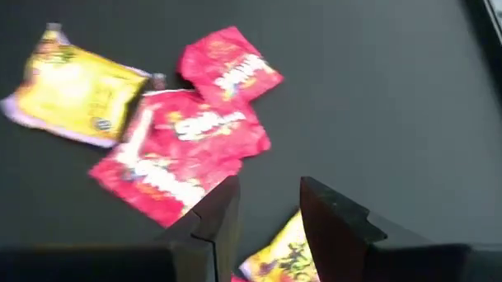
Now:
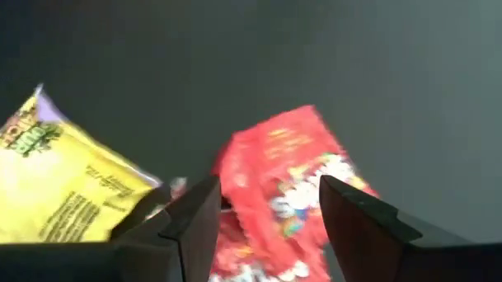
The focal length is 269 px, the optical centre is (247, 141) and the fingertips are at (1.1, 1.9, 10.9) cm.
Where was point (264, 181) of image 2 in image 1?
[210, 71]
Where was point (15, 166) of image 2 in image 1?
[54, 73]
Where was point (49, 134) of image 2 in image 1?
[68, 54]
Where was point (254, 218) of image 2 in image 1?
[207, 90]
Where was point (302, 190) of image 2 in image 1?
[234, 73]
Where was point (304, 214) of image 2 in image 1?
[237, 87]
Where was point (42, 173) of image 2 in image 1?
[74, 77]
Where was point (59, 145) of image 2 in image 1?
[78, 60]
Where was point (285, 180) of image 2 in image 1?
[223, 69]
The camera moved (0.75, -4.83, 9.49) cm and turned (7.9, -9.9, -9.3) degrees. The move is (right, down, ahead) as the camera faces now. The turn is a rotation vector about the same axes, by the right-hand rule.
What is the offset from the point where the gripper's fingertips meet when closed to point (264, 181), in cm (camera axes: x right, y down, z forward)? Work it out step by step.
Same point in image 1: (210, 71)
Lens distortion: small
Without the rotation = (210, 71) rotated by (-7.9, 9.9, 9.3) degrees = (265, 109)
Shift in y = 109 - 181 = -72 px
Pixels from centre = 109 - 141 = -32 px
Depth = (focal length · move down - pixels from centre · move ahead) / shift = (269 · (-4.83) - (-32) · 9.49) / (-72) = (-1299.27 - (-303.68)) / (-72) = -995.59 / (-72) = 13.8 cm
Right of the camera = (x - centre x) · depth / focal length = (264 - 247) · 13.8 / 269 = 0.9 cm
Down from the camera = (y - centre y) · depth / focal length = (181 - 141) · 13.8 / 269 = 2.1 cm
From the fingertips = (right, down, depth) - fingertips = (0.9, 2.1, 13.8) - (1.1, 1.9, 10.9) = (-0.2, 0.2, 2.9) cm
Is that point where the fingertips would close? no
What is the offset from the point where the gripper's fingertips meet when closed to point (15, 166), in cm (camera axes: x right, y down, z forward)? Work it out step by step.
Same point in image 1: (54, 73)
Lens distortion: small
Without the rotation = (54, 73) rotated by (-7.9, 9.9, 9.3) degrees = (130, 93)
Shift in x = 130 - 15 = 115 px
Pixels from centre = 130 - 247 = -117 px
Depth = (focal length · move right - pixels from centre · move ahead) / shift = (269 · 0.75 - (-117) · 9.49) / 115 = (201.75 - (-1110.33)) / 115 = 1312.08 / 115 = 11.4 cm
Right of the camera ≈ -10.0 cm
Down from the camera ≈ 1.1 cm
From the fingertips = (right, down, depth) - fingertips = (-10.0, 1.1, 11.4) - (1.1, 1.9, 10.9) = (-11.1, -0.8, 0.5) cm
Is that point where the fingertips would close? no
